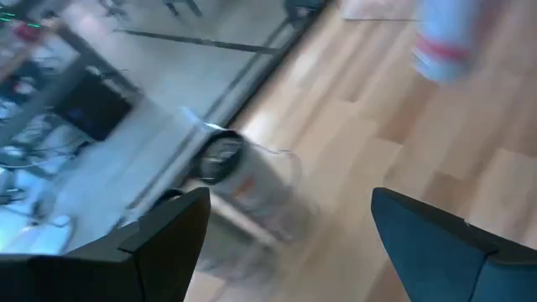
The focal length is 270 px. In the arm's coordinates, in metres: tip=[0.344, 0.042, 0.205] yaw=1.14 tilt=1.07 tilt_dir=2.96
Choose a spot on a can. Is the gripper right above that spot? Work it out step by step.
Can: pixel (448, 29)
Spot straight below the gripper: (374, 296)
Error right in the image ≈ 0.119 m
Error up in the image ≈ 0.165 m
Image right, in the arm's axes = (cos(yaw), sin(yaw)) = (cos(1.14), sin(1.14)) = (0.418, 0.909)
Image up, in the arm's axes = (-sin(yaw), cos(yaw)) = (-0.909, 0.418)
Move = error right · image right + error up · image up = 0.119 · (0.418, 0.909) + 0.165 · (-0.909, 0.418) = (-0.100, 0.177) m
Target = tip + move = (0.344, 0.042) + (-0.100, 0.177) = (0.244, 0.219) m
Distance to move = √((-0.100)² + 0.177²) = 0.203 m
Lined up (within 0.02 m)? 0.203 ≥ 0.02, so no
